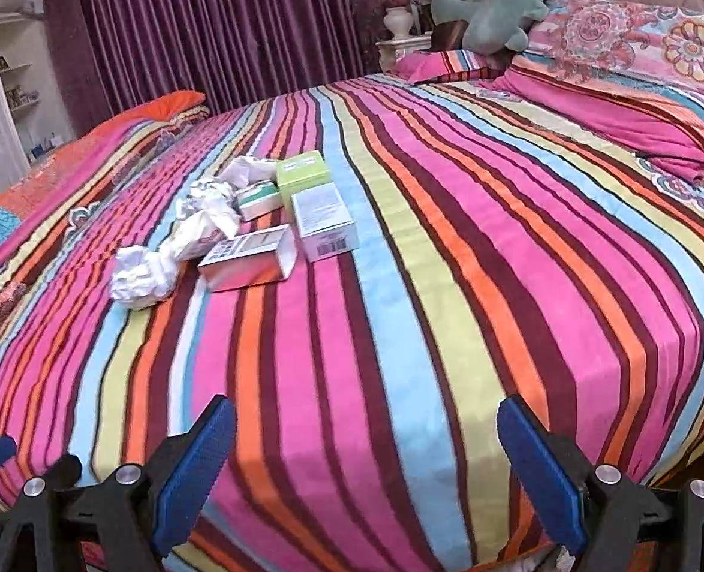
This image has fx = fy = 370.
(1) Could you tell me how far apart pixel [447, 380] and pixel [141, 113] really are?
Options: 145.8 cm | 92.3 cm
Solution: 145.8 cm
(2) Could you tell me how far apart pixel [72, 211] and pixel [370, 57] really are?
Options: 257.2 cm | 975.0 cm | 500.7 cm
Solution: 257.2 cm
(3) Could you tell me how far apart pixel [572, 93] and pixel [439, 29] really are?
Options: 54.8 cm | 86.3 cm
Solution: 86.3 cm
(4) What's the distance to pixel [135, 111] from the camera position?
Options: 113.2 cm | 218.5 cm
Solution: 113.2 cm
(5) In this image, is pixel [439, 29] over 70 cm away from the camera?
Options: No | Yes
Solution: Yes
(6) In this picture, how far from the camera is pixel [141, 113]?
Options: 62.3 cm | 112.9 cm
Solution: 112.9 cm
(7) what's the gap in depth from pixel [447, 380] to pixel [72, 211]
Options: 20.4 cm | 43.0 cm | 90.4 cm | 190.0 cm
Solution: 43.0 cm
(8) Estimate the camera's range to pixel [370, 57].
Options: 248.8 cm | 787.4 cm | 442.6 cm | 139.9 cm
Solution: 248.8 cm
